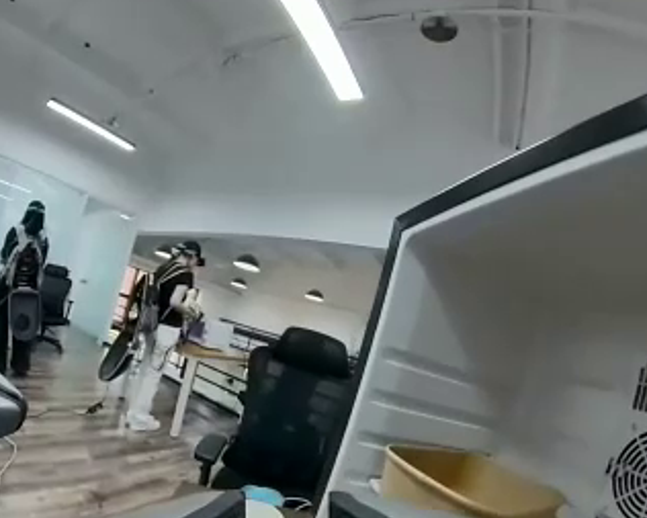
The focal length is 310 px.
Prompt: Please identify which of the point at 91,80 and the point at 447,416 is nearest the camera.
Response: The point at 447,416.

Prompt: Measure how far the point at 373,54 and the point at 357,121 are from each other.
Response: 0.87 meters.

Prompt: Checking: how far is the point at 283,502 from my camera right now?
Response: 0.89 meters.

